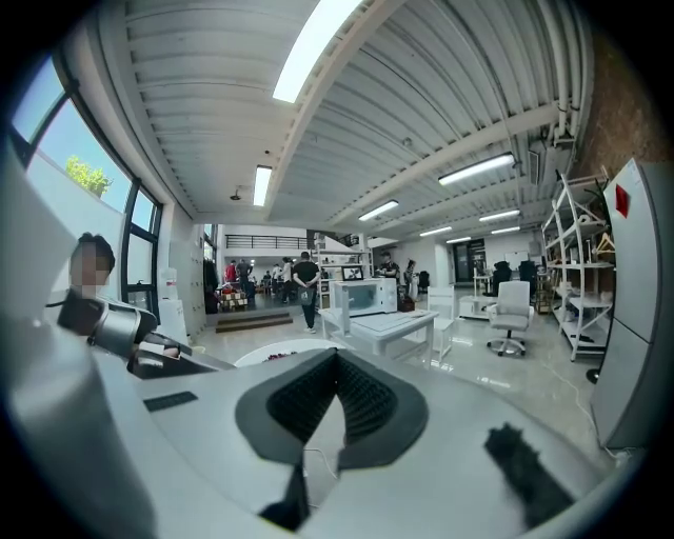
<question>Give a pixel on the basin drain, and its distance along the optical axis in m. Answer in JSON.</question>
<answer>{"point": null, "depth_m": null}</answer>
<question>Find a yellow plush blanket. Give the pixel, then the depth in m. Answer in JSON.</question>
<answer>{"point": null, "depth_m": null}</answer>
<question>So how far away from us is the microwave in this picture, in m? Answer in JSON.</question>
<answer>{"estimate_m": 1.14}</answer>
